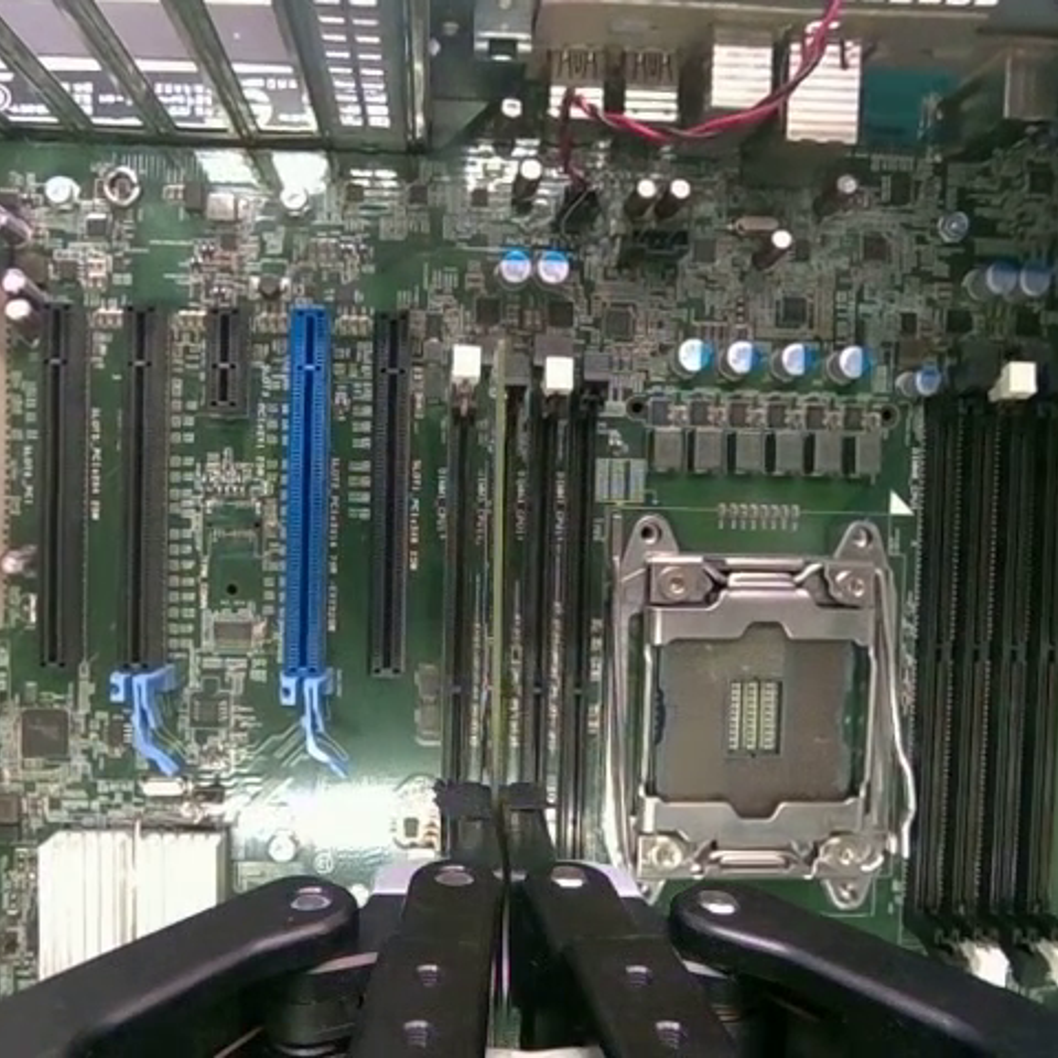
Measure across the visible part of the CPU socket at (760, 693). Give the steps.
Actual span ≈ 8.3 cm
Edge pixels: (755, 875), (765, 556)
Apparent span = √((765 - 755)² + (875 - 556)²) = 319 px
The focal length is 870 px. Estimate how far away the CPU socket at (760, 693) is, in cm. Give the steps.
Distance = focal length · actual span / apparent span = 870 · 8.3 / 319 = 22.6 cm
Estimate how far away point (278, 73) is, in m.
0.18
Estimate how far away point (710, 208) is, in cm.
22.3
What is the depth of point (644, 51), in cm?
20.2
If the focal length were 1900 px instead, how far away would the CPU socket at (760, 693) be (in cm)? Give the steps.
Distance = focal length · actual span / apparent span = 1900 · 8.3 / 319 = 49.4 cm
